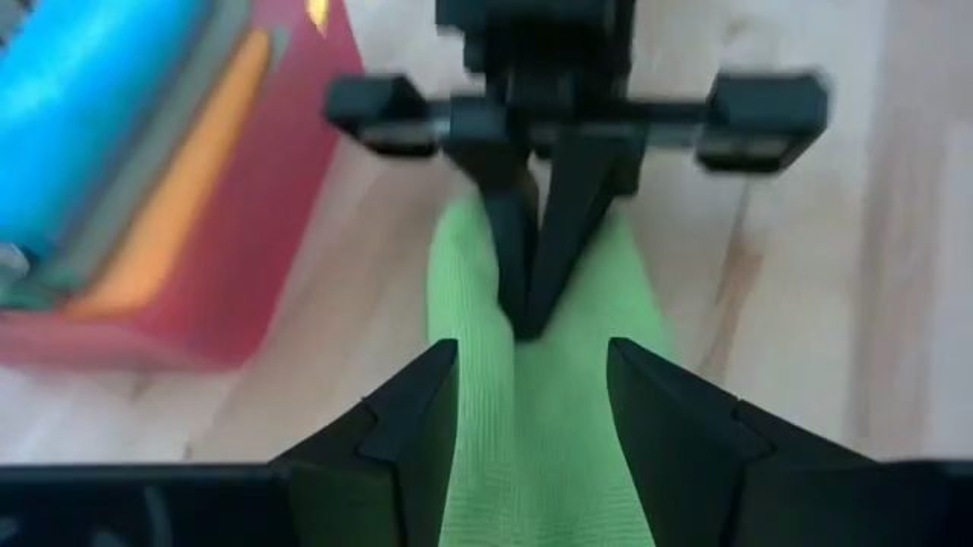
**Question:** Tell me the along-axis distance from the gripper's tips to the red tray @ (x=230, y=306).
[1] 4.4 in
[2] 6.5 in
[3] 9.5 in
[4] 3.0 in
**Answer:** [1]

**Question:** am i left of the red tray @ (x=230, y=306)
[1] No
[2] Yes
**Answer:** [1]

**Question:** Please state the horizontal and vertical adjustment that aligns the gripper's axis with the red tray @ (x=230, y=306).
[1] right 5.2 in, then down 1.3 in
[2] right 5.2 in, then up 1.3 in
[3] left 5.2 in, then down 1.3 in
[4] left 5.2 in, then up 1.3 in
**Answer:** [3]

